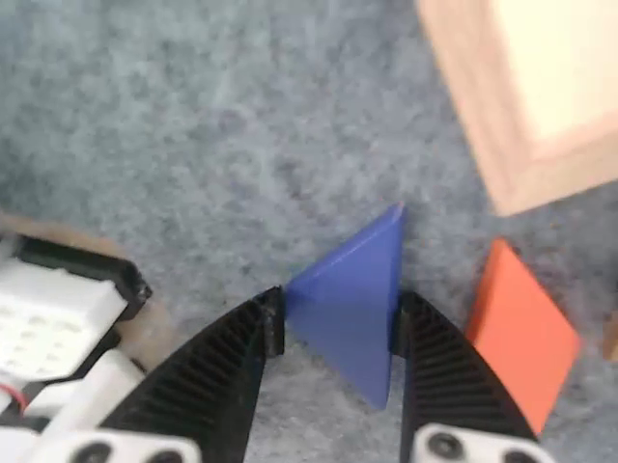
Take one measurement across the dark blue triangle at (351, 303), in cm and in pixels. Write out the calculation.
Real size ≈ 3.1 cm
Edge pixels: (286, 299), (396, 307)
Size in pixels = sqrt((396 - 286)^2 + (307 - 299)^2) = 110 px
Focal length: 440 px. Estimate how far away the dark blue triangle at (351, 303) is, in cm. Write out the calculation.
Distance from the camera = focal length * real size / size in pixels = 440 * 3.1 / 110 = 12.4 cm
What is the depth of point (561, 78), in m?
0.085
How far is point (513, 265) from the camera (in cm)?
10.8
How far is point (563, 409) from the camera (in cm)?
13.4
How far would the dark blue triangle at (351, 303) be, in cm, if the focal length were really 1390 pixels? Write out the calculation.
Distance from the camera = focal length * real size / size in pixels = 1390 * 3.1 / 110 = 39.2 cm
